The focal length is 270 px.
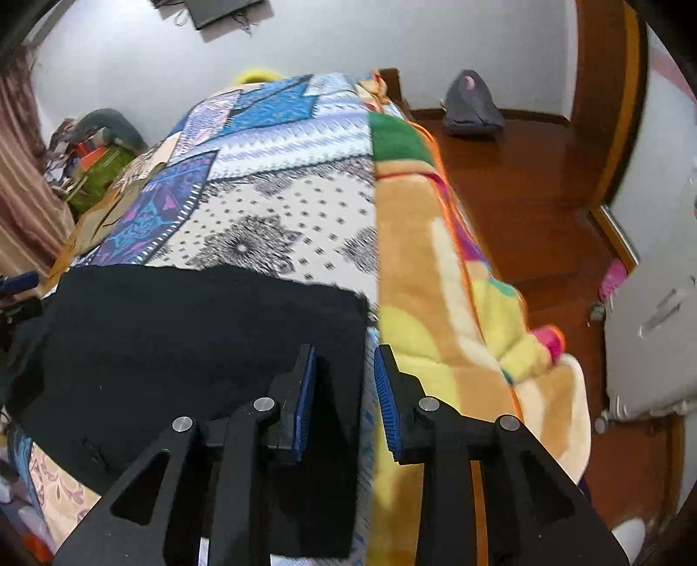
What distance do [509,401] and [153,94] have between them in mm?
1986

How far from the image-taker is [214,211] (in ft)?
0.92

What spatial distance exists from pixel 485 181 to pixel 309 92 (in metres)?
0.91

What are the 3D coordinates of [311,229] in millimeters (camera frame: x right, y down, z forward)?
(-26, -54, 239)

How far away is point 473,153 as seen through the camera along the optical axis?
1.10 m

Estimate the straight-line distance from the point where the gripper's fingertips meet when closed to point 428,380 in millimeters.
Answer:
54

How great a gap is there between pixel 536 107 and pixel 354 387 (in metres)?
2.14

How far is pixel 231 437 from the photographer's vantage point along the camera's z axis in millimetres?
60

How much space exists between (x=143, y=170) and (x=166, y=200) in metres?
0.47

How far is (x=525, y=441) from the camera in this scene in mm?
53

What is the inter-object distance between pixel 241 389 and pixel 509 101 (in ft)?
6.64

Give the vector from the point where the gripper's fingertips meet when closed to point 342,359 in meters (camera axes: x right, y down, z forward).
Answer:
(0.000, 0.003, 0.020)

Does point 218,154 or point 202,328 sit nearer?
point 202,328

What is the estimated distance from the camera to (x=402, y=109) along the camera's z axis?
2.418ft

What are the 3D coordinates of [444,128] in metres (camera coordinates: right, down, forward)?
(0.574, -0.882, 1.199)

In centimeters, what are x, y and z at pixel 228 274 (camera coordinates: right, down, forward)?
(-8.4, -1.1, 18.9)

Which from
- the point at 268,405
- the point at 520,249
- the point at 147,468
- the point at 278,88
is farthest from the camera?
the point at 520,249

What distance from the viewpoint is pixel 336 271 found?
209 mm

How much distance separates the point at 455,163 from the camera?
1083 millimetres

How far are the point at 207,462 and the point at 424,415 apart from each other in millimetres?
68

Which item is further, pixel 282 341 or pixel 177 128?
pixel 177 128

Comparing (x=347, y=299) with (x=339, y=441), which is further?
(x=347, y=299)

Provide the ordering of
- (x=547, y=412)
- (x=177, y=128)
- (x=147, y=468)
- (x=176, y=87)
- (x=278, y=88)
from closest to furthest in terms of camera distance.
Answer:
(x=147, y=468), (x=547, y=412), (x=278, y=88), (x=177, y=128), (x=176, y=87)

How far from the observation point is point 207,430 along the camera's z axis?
67 mm

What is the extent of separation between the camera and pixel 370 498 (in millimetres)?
110

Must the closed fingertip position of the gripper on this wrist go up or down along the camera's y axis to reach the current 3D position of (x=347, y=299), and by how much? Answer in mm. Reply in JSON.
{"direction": "up", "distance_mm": 30}

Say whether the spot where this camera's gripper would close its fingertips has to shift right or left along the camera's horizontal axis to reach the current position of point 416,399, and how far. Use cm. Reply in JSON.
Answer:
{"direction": "right", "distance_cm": 2.4}
